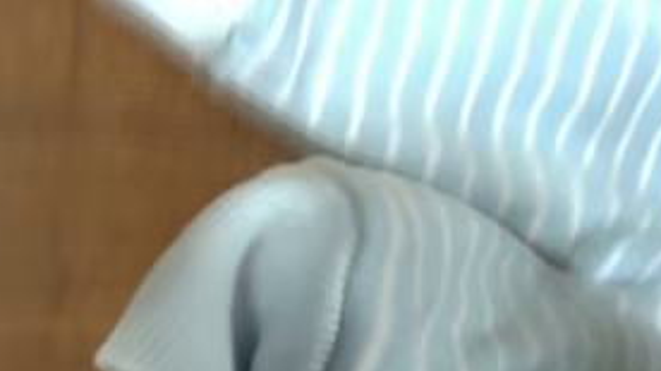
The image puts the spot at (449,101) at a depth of 19.0 cm.
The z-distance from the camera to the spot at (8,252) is 15.4 cm.
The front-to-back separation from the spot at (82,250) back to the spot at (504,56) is 3.5 cm.
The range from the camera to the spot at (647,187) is 20.9 cm.
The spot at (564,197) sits 19.9 cm from the camera.
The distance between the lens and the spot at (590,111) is 20.2 cm.
